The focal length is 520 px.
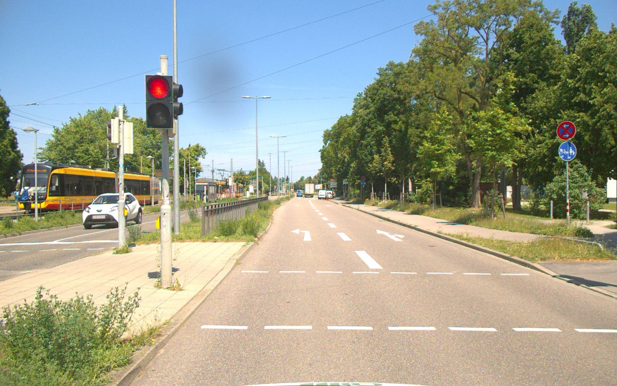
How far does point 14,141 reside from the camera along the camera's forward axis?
7378 centimetres

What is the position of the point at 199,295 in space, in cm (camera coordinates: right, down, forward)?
(-161, 142, 734)

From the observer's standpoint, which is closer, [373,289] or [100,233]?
[373,289]

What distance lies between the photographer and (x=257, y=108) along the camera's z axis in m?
42.0

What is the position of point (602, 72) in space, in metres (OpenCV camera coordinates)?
(15.58, -6.02, 27.95)

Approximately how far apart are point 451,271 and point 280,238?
7873mm

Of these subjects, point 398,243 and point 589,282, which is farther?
point 398,243

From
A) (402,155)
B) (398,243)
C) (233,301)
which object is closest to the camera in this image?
(233,301)

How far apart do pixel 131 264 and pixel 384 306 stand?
5.36 m

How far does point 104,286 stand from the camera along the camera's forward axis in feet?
25.2

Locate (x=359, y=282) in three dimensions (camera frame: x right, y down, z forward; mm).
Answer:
(761, 1474, 8635)

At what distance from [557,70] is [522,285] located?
3224cm

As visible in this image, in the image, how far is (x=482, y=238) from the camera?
51.1 ft

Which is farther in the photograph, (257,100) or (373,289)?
(257,100)

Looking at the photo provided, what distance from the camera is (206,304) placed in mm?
6976

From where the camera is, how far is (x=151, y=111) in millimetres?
7431

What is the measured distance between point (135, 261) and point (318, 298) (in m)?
4.71

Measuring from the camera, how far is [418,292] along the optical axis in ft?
26.0

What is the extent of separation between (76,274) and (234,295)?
10.8ft

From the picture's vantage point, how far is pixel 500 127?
21505mm

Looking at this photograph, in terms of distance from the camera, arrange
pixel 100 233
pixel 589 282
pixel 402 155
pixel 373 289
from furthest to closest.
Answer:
1. pixel 402 155
2. pixel 100 233
3. pixel 589 282
4. pixel 373 289

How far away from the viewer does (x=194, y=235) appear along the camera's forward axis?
1529 centimetres

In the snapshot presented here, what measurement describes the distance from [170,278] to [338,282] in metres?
2.72
